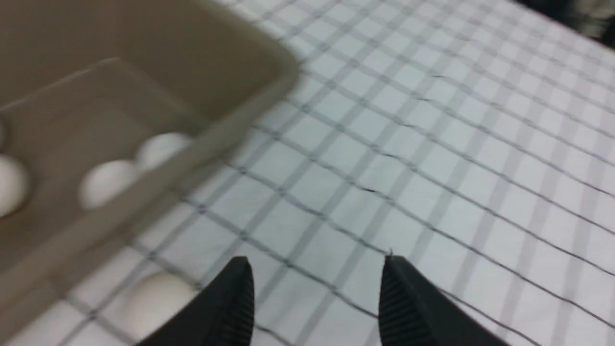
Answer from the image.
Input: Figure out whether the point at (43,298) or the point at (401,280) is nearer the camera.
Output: The point at (401,280).
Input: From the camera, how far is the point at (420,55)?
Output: About 20.2 inches.
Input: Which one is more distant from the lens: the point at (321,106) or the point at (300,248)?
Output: The point at (321,106).
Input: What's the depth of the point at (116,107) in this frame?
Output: About 14.9 inches.
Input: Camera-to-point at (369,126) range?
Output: About 16.5 inches.
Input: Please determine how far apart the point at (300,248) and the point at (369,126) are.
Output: About 6.1 inches.
